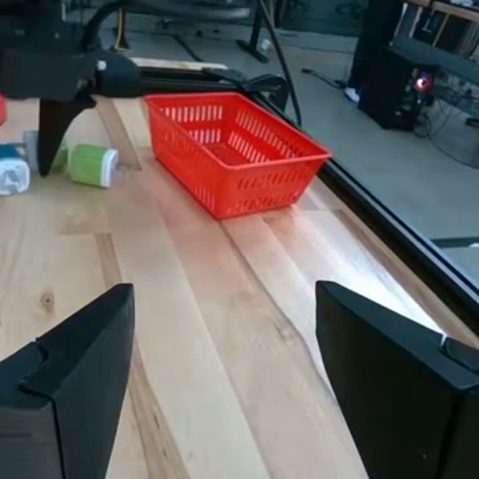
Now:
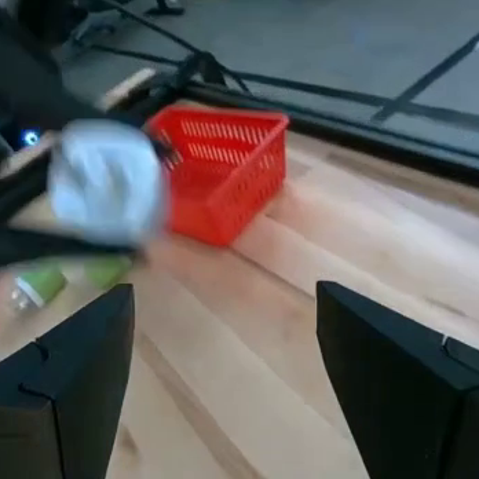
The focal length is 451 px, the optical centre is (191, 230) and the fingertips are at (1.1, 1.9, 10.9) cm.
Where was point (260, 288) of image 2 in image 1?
[228, 263]
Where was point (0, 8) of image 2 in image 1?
out of view
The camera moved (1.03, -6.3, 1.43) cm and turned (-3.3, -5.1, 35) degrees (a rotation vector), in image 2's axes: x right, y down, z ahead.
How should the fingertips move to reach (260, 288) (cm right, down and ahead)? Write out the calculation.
Match in image 1: (228, 263)
Lens distortion: small
Corrected for the turn = (228, 263) rotated by (3.3, 5.1, -35) degrees = (271, 199)
Disparity in y = 199 - 288 = -89 px
Pixels from centre = 199 - 230 = -31 px
Depth = (focal length * move down - pixels from centre * move ahead) / disparity = (451 * (-6.3) - (-31) * 1.43) / (-89) = (-2841.3 - (-44.33)) / (-89) = -2796.97 / (-89) = 31.4 cm
Right of the camera = (x - centre x) * depth / focal length = (260 - 191) * 31.4 / 451 = 4.8 cm
Down from the camera = (y - centre y) * depth / focal length = (288 - 230) * 31.4 / 451 = 4.0 cm
From the fingertips = (right, down, depth) - fingertips = (4.8, 4.0, 31.4) - (1.1, 1.9, 10.9) = (3.7, 2.1, 20.5) cm
Would the fingertips close on that exact spot? no
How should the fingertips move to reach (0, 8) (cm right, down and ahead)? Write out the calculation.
Match in image 1: out of view, so can't triangulate
Depth by eye: about 14.4 cm
Right of the camera = (x - centre x) * depth / focal length = (0 - 191) * 14.4 / 451 = -6.1 cm
Down from the camera = (y - centre y) * depth / focal length = (8 - 230) * 14.4 / 451 = -7.1 cm
From the fingertips = (right, down, depth) - fingertips = (-6.1, -7.1, 14.4) - (1.1, 1.9, 10.9) = (-7.2, -9.0, 3.5) cm
Would the fingertips close on that exact spot? no
